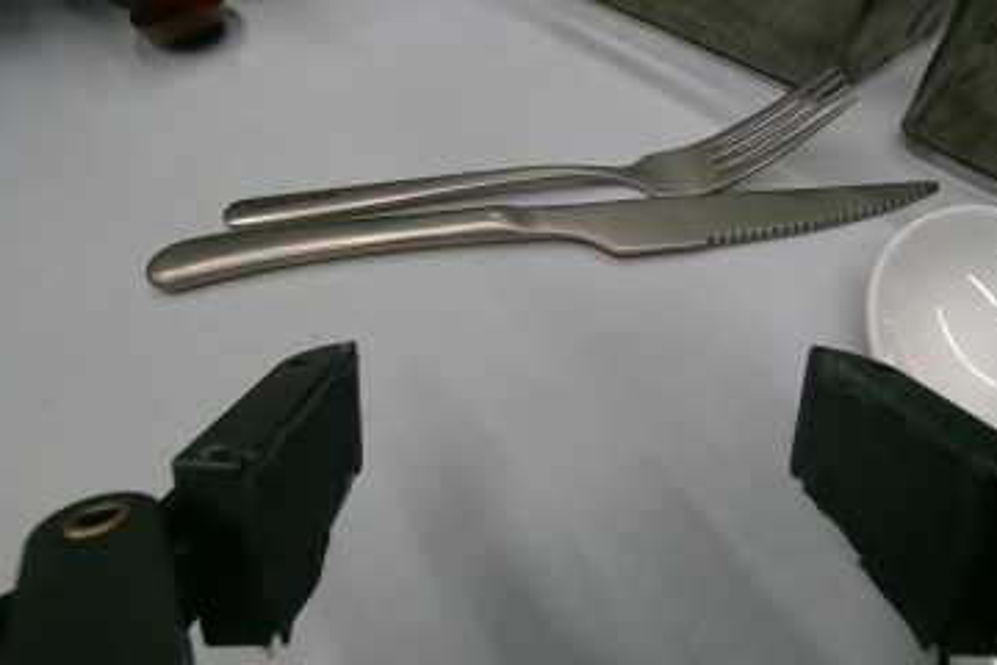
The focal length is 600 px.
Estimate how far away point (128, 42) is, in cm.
28.5
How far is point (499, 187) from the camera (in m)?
0.187
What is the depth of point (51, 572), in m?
0.052
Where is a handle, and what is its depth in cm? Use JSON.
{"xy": [217, 256], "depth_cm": 17.8}
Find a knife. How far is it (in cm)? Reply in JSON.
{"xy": [638, 228], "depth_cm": 16.9}
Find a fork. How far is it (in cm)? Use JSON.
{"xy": [702, 167], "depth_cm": 18.2}
